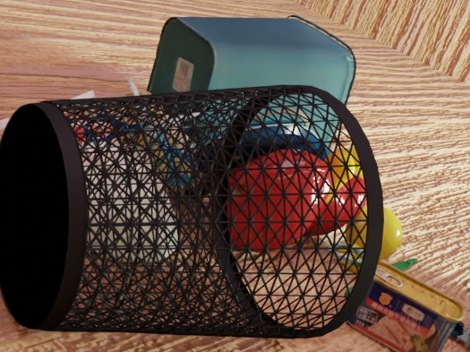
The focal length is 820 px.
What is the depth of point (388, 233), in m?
0.928
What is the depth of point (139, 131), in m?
0.791
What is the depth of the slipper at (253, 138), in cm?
94.1
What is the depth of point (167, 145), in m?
0.864
